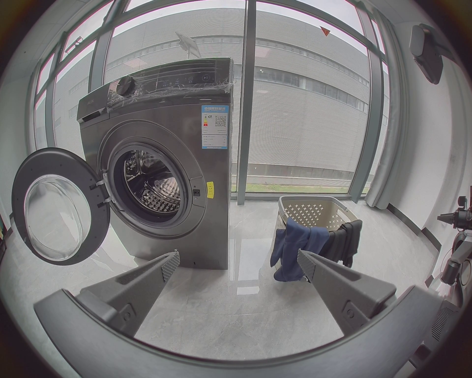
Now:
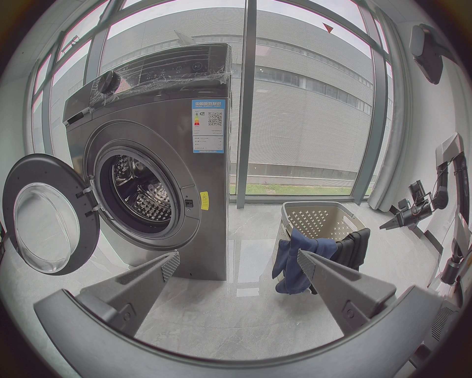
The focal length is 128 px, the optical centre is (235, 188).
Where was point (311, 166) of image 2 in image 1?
[308, 165]
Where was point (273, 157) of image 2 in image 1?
[272, 156]
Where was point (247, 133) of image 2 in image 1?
[247, 132]
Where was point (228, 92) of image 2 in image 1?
[231, 97]
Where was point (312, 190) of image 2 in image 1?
[310, 188]
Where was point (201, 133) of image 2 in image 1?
[208, 133]
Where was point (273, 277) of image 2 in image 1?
[272, 265]
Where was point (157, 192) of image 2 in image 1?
[163, 188]
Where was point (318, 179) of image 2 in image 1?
[316, 177]
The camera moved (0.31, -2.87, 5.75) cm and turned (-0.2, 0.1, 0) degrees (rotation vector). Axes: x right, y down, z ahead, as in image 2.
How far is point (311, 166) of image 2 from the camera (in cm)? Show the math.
In image 1: (308, 165)
Lens distortion: too large to triangulate
Depth by eye ≈ 115.9 cm
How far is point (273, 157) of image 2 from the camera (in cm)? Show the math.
In image 1: (272, 156)
Lens distortion: small
Corrected for the turn = (272, 156) rotated by (0.2, -0.1, 0) degrees = (272, 156)
Disparity in x = 272 − 273 = -1 px, too small to triangulate
Depth by eye ≈ 109.9 cm
